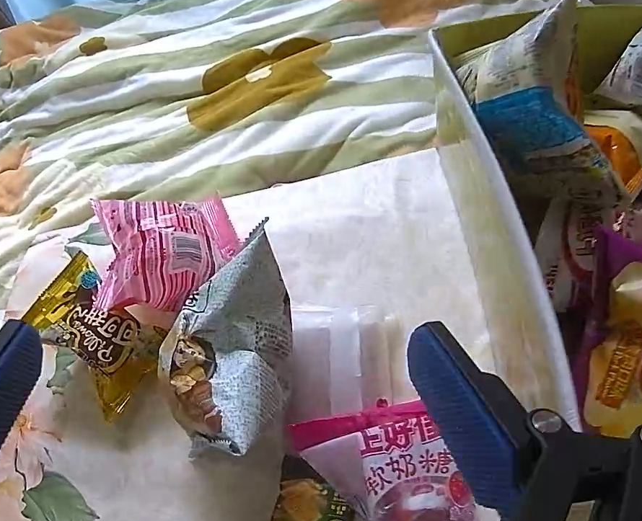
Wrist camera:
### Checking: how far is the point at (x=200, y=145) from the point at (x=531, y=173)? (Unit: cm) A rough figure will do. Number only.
55

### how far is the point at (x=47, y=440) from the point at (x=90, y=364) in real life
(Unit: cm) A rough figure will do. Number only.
7

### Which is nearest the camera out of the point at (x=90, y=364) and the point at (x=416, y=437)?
point at (x=416, y=437)

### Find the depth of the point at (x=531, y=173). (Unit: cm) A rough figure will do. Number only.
23

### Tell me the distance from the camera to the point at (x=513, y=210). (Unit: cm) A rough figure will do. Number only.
19

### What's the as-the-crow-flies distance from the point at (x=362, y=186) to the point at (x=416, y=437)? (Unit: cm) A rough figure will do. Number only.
21

